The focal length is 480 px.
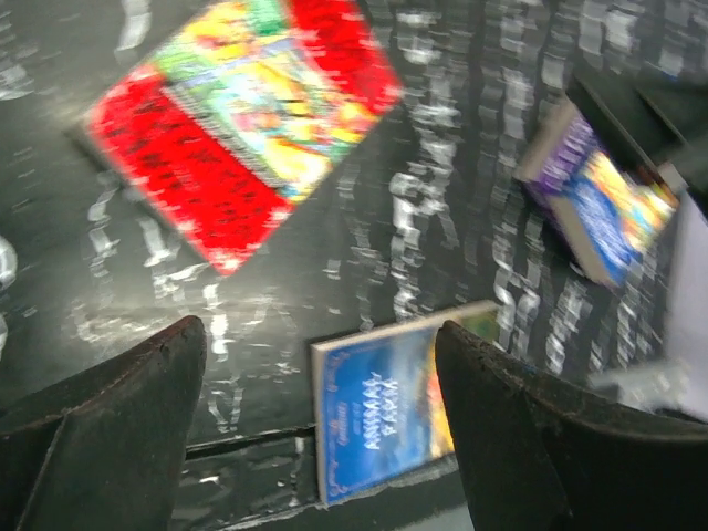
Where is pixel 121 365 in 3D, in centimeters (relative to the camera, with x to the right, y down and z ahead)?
(-4.9, 2.1, 9.8)

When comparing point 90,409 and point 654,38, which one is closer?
point 90,409

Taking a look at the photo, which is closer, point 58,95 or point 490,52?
point 58,95

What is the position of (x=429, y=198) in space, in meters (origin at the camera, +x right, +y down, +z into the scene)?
(0.067, -0.060, 0.434)

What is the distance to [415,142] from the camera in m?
0.416

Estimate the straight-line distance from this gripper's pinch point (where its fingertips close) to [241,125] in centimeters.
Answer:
19.9

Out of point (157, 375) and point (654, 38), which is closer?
point (157, 375)

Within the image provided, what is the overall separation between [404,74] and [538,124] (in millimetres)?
181

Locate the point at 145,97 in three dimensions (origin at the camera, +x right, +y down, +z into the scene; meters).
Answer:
(-0.117, -0.094, 0.260)

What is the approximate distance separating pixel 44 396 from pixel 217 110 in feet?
0.794

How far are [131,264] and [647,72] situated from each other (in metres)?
0.634

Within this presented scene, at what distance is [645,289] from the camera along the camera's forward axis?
681mm

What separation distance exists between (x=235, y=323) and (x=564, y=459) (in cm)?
29.9

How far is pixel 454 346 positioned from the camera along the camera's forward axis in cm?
12.9

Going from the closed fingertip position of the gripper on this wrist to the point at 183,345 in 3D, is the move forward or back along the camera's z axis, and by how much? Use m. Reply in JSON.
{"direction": "back", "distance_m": 0.027}

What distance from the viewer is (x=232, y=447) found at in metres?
0.361

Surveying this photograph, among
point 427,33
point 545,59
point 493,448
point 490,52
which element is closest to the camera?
point 493,448

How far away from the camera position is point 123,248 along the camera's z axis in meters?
0.295

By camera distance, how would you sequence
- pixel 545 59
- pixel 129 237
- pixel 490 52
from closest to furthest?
pixel 129 237
pixel 490 52
pixel 545 59

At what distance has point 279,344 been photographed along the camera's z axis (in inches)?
14.52

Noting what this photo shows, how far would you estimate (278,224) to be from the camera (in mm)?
339

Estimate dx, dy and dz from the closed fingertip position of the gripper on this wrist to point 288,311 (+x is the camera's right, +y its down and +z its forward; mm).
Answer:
(-40, 16, 220)

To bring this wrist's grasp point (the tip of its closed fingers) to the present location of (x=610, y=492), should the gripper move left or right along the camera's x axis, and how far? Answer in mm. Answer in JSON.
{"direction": "right", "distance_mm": 42}

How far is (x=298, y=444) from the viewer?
0.394 m

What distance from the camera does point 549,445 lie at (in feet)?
0.248

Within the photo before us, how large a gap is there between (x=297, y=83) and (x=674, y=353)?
0.749 metres

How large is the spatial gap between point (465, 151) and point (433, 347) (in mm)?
185
